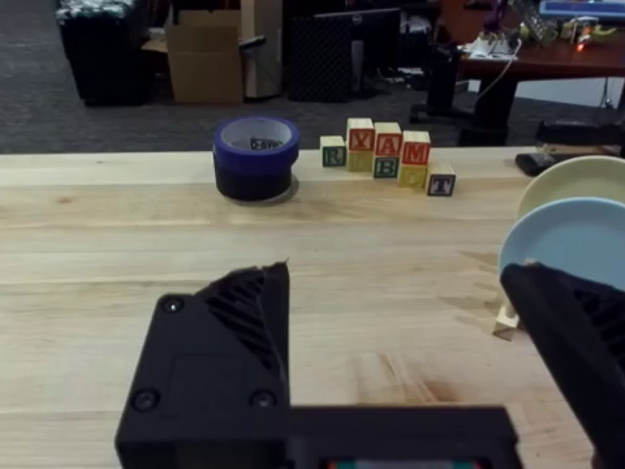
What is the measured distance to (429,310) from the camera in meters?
0.41

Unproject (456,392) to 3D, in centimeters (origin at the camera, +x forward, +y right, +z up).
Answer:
(34.8, 10.4, -11.5)

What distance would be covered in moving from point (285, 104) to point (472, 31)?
1.74 m

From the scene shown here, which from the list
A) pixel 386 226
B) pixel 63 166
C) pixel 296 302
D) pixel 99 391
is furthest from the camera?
pixel 63 166

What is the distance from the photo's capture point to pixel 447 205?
0.55 meters

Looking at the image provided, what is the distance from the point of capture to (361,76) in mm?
3314

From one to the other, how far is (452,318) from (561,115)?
3017 millimetres

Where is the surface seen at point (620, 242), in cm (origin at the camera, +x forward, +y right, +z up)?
(34.1, 21.4, -0.6)

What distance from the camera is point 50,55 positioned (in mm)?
4108

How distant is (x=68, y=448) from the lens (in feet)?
0.99

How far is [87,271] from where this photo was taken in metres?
0.45

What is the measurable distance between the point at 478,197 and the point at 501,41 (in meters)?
1.06

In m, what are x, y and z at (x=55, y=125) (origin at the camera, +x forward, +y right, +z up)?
(2.891, -1.605, 0.679)

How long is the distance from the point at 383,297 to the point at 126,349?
0.22 m

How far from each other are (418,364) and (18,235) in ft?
1.39

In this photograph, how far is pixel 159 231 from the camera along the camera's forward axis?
0.50 m

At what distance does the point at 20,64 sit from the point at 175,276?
14.509 ft

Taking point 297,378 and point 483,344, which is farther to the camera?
point 483,344

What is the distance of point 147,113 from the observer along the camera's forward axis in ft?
10.00

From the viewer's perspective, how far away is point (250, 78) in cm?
310.1

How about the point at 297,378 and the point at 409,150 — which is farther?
the point at 409,150

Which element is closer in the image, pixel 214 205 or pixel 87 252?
pixel 87 252

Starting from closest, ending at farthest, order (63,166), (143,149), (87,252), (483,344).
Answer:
1. (483,344)
2. (87,252)
3. (63,166)
4. (143,149)
